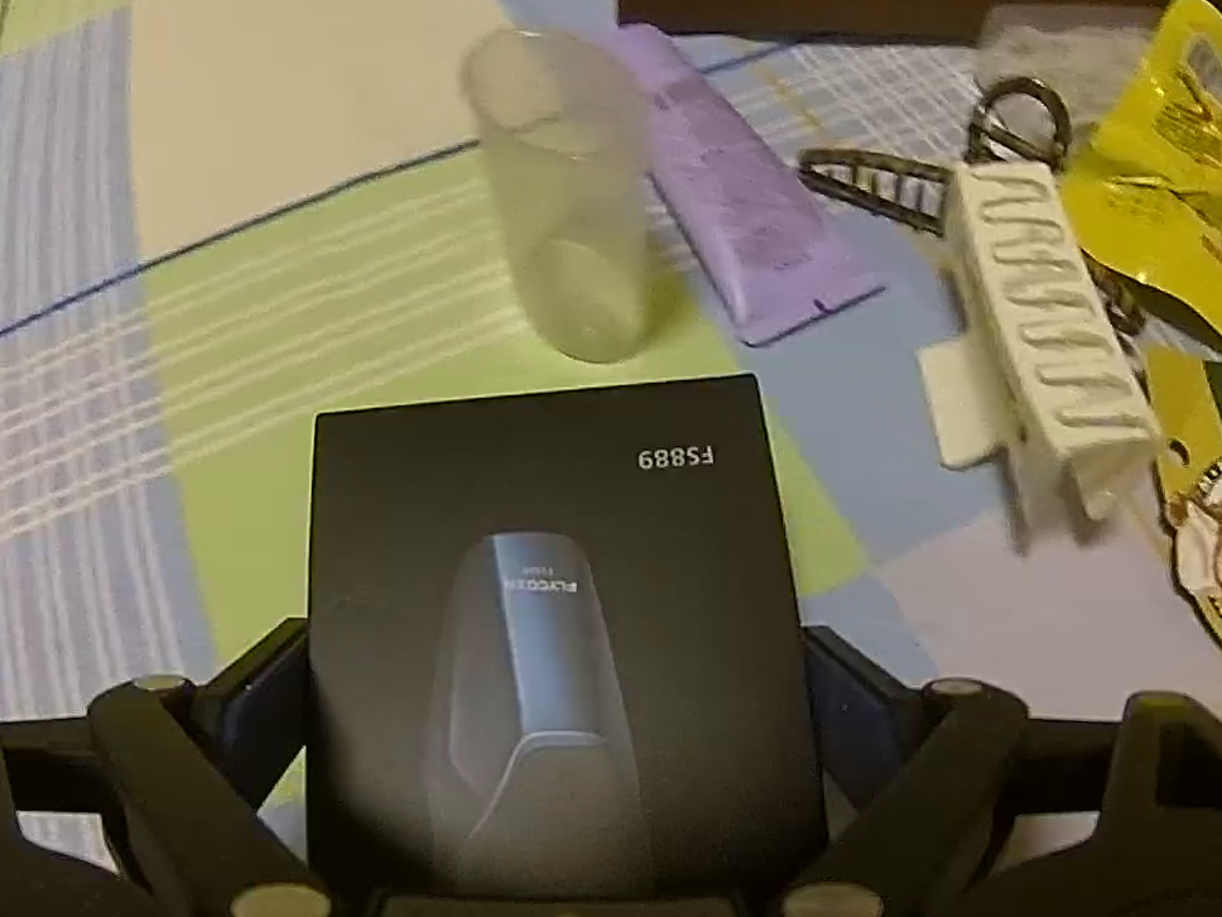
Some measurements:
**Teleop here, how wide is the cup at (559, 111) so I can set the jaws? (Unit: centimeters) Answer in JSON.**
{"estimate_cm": 3.6}

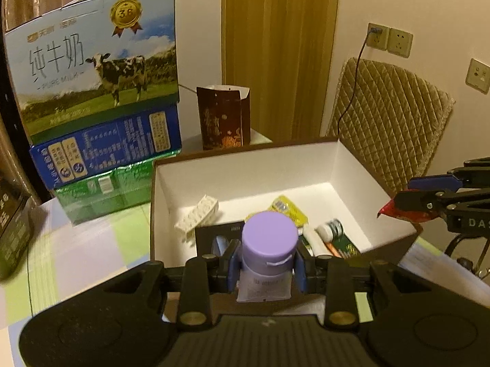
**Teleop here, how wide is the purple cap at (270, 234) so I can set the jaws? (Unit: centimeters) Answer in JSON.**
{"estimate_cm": 2.6}

